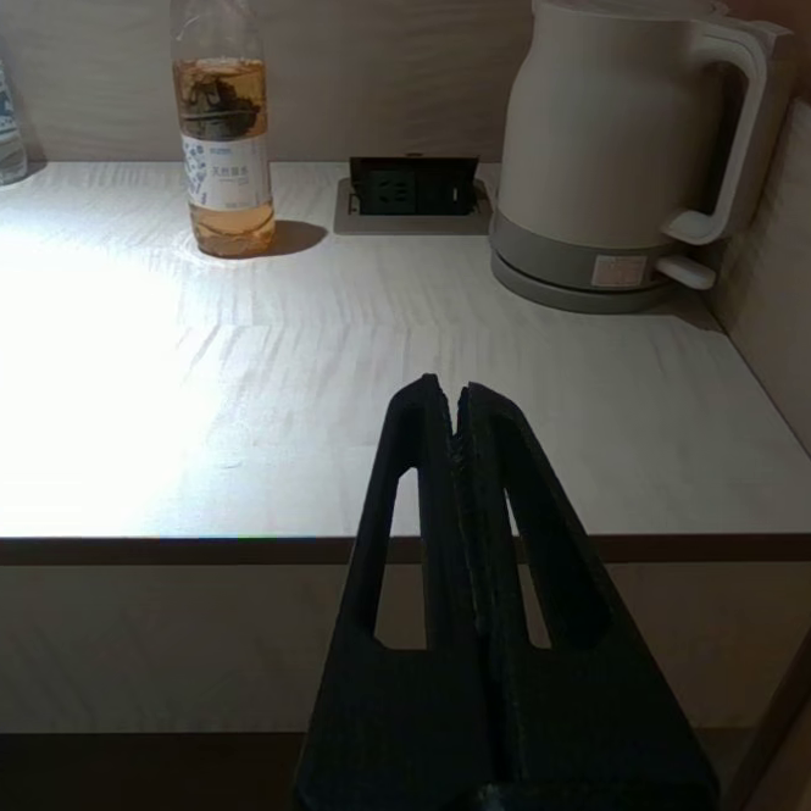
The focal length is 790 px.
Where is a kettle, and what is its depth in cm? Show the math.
Position in the image: (618, 101)
Edges: (506, 121), (760, 186)
Size in the image = √((760 - 506)² + (186 - 121)²) = 262 px
True size ≈ 17.0 cm
Depth = focal length · true size / size in the image = 790 · 17.0 / 262 = 51.3 cm
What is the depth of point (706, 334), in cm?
53.0
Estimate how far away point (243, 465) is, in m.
0.420
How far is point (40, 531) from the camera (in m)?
0.376
